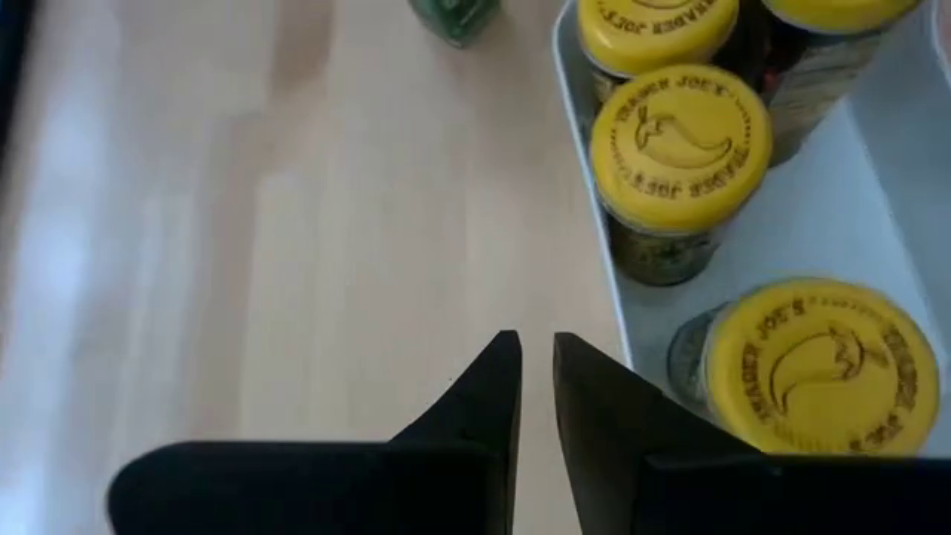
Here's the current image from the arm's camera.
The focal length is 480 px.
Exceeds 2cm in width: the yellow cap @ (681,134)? yes
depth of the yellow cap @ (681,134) The camera is 0.134m from the yellow cap @ (681,134).
